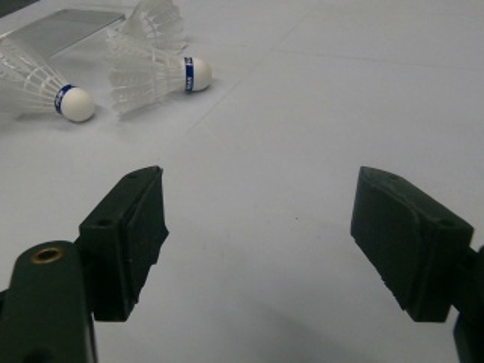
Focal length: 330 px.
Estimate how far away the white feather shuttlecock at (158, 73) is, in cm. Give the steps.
Real span ≈ 7.6 cm
Edges: (109, 76), (210, 71)
Span in pixels = √((210 - 109)² + (76 - 71)²) = 101 px
Depth = focal length · real span / span in pixels = 330 · 7.6 / 101 = 24.8 cm
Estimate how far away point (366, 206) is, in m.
0.09
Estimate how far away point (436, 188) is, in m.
0.17
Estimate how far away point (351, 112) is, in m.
0.22
